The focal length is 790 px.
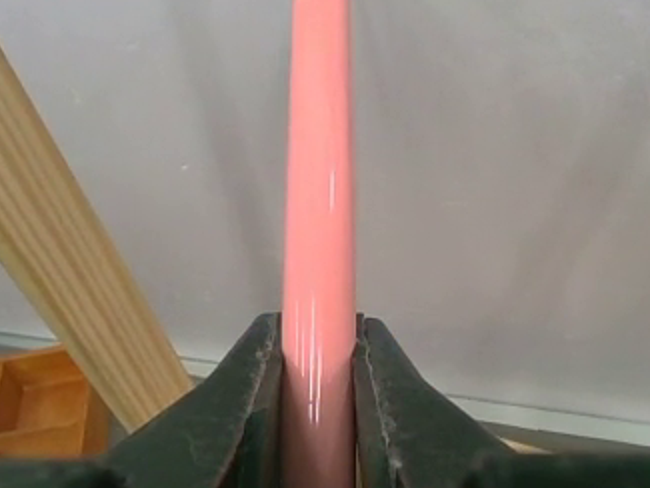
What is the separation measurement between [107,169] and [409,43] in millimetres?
270

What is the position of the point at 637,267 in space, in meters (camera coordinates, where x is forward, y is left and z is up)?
(0.525, -0.210, -0.015)

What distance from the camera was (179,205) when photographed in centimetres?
61.0

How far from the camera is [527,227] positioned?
1.730 feet

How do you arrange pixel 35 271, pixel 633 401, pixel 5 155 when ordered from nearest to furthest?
pixel 5 155
pixel 35 271
pixel 633 401

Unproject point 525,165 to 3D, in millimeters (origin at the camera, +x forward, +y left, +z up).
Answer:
(491, -125, 50)

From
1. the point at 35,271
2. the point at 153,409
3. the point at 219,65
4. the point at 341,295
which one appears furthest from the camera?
the point at 219,65

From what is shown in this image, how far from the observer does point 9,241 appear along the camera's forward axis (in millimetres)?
327

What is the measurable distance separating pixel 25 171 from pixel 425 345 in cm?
40.6

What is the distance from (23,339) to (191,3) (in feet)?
1.578

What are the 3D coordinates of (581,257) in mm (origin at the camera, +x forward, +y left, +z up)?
(534, -174, -9)

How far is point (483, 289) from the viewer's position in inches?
23.02

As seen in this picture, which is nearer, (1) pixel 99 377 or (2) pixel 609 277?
(1) pixel 99 377

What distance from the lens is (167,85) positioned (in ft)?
1.726

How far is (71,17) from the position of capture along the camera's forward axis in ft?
1.661

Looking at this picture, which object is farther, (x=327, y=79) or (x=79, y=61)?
(x=79, y=61)

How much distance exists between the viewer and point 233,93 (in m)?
0.515

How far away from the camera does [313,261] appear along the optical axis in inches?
4.90

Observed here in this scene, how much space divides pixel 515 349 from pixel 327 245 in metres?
0.526

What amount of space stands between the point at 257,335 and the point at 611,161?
0.391 metres

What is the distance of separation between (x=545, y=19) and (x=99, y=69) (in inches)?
11.58

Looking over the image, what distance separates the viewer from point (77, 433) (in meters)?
0.663
